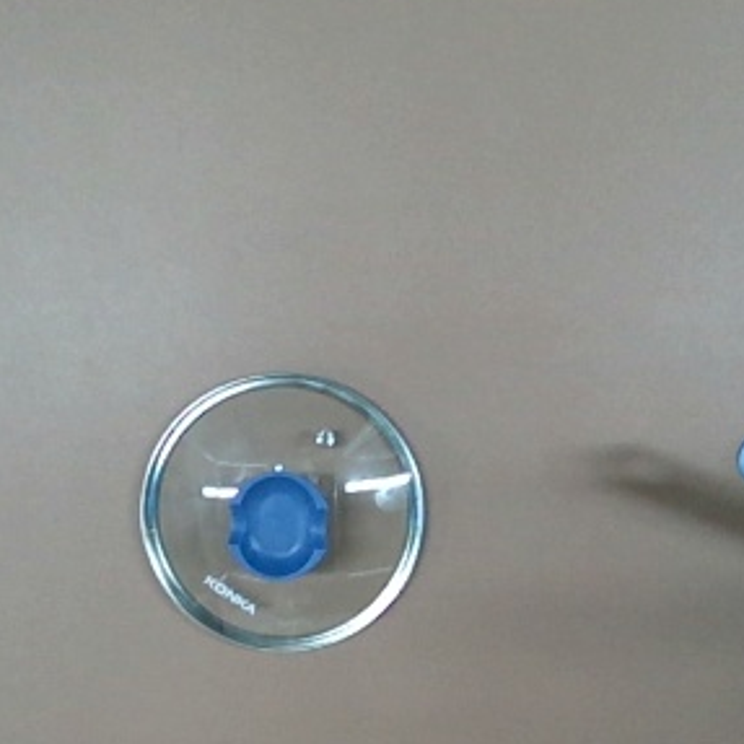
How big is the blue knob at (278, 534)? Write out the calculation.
True span ~ 6.0 cm
Edge pixels: (278, 473), (278, 579)
Apparent span = 579 - 473 = 106 px
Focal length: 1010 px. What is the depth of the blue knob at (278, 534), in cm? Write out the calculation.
Depth = focal length * true span / apparent span = 1010 * 6.0 / 106 = 57.2 cm
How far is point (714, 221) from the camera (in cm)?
61.8
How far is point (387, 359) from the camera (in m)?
0.62
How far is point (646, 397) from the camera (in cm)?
62.8
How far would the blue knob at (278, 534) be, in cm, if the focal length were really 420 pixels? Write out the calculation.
Depth = focal length * true span / apparent span = 420 * 6.0 / 106 = 23.8 cm
